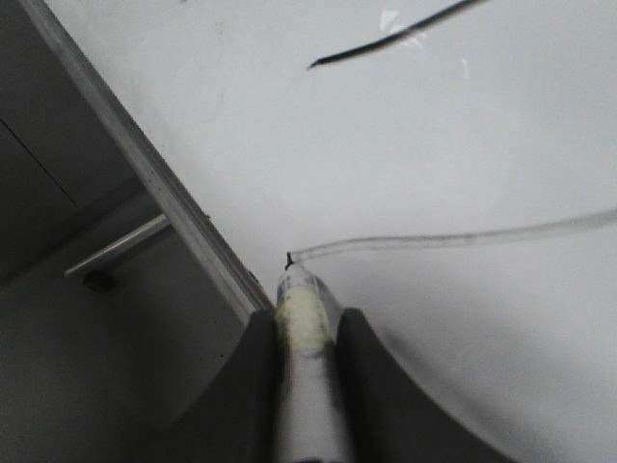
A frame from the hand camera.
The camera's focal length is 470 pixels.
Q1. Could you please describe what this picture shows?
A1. A pen-like tool with a dark tip is held against a white surface that has a dark line and a fainter grey line on it, with a dark area beyond the surface's edge at the left.

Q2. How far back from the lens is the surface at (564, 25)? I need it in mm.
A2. Approximately 117 mm.

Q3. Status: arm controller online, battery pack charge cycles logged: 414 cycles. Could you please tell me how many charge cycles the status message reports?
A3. The status message reports 414 cycles.

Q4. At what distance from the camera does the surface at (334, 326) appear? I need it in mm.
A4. Somewhere near 167 mm.

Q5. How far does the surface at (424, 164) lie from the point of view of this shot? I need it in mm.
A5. The depth is 141 mm.

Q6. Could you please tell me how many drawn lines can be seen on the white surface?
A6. Two lines.

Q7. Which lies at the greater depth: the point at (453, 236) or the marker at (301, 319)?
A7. Looks like the point at (453, 236).

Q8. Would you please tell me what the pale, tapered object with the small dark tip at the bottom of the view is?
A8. It looks like a marker or a similar pen-like writing tool.

